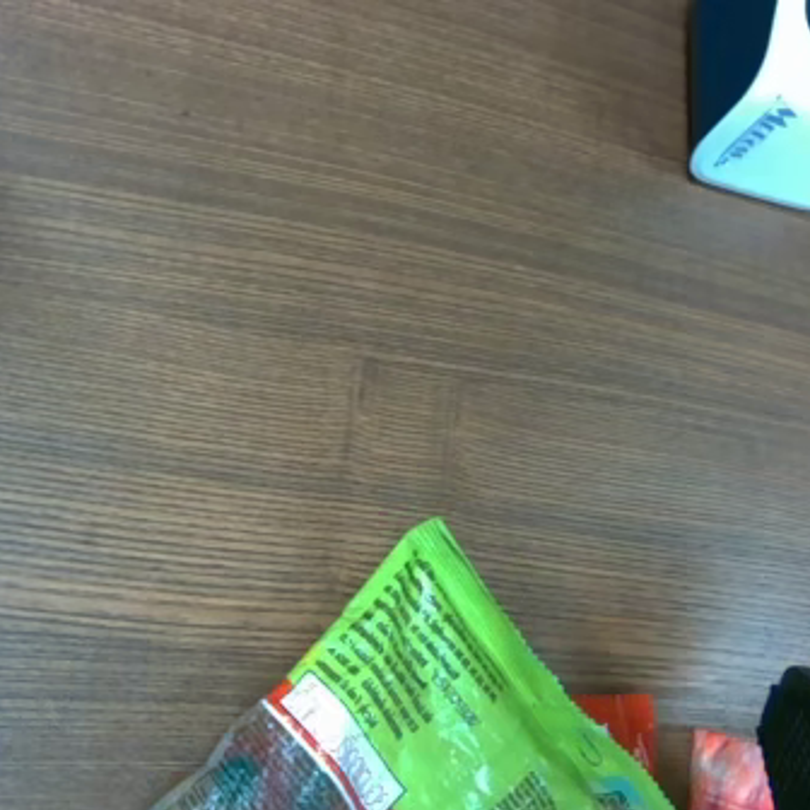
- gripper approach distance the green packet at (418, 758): 9 cm
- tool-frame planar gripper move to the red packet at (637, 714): right 9 cm and down 13 cm
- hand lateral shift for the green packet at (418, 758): right 1 cm
